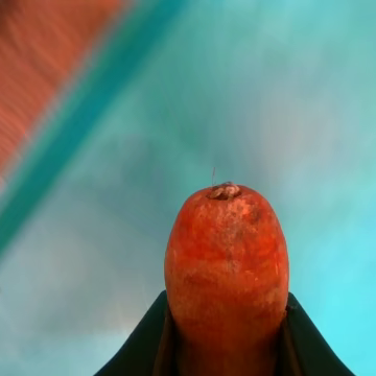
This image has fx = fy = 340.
Out of the spot at (135, 37) and the carrot at (226, 273), closest to the camera is the carrot at (226, 273).
Measured from the camera, the spot at (343, 185) sits behind the spot at (175, 346) by 2.7 in.
The straight-line distance between the carrot at (226, 273) and the spot at (82, 211) is 3.8 in.
From the viewpoint of this photo, the spot at (56, 350) is 6.5 in away.
The distance from the spot at (110, 123) to the spot at (343, 185) is 4.1 in.
